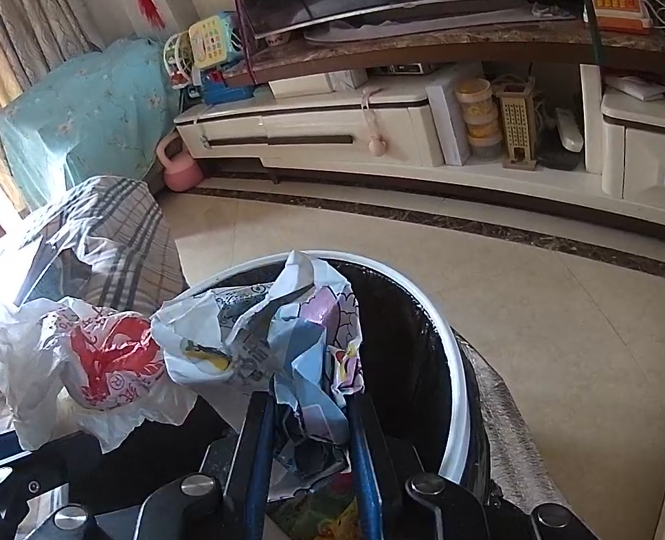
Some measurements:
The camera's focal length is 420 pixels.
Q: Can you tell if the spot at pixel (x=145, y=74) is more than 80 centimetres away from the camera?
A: yes
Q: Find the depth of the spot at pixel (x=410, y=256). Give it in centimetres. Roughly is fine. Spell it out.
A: one hundred centimetres
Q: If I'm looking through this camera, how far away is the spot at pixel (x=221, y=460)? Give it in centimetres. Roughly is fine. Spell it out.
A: nine centimetres
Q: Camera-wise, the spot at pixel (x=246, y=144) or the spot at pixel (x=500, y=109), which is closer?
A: the spot at pixel (x=500, y=109)
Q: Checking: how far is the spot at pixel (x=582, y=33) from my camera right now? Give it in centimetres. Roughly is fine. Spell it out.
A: sixty-four centimetres
